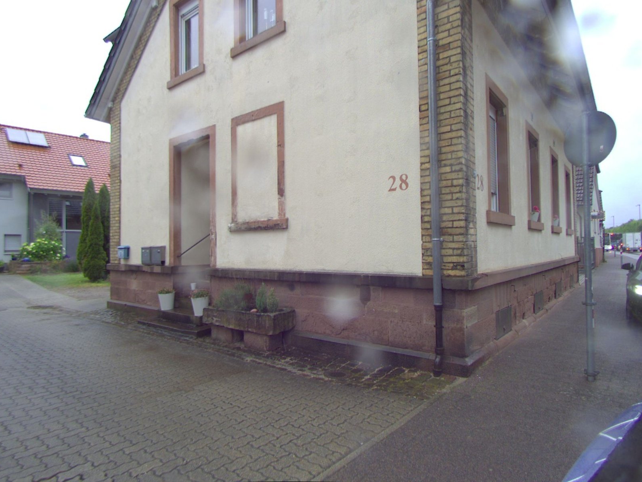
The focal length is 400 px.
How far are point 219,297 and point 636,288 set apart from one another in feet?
23.6

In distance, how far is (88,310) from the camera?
32.7ft

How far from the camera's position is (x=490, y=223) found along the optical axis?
572 centimetres

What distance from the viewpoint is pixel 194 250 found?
900 centimetres

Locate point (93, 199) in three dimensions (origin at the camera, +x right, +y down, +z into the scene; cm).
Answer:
(-1009, -179, 1694)

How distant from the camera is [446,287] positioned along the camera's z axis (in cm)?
492

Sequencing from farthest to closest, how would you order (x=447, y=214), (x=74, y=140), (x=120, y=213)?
(x=74, y=140) > (x=120, y=213) > (x=447, y=214)

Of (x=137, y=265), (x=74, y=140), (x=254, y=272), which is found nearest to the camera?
(x=254, y=272)

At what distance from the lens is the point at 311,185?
6240 millimetres

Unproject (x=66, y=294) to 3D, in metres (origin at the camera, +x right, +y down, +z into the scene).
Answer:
(-8.67, 1.77, 13.01)

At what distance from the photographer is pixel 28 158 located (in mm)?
25173

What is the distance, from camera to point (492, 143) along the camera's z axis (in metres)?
6.61

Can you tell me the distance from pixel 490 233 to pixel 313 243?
2.51 m

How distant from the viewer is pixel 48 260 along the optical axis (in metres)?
20.7

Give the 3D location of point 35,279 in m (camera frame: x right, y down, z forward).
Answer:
(-12.88, 1.67, 17.10)

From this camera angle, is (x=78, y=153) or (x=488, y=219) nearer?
(x=488, y=219)

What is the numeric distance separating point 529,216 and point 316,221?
4306 mm

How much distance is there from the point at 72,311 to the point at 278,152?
7324mm

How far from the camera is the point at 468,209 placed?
4.84 metres

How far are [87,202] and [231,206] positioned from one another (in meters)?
12.7

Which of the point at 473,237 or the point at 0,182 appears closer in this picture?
the point at 473,237

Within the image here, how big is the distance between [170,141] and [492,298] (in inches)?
277

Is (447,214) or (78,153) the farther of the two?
(78,153)
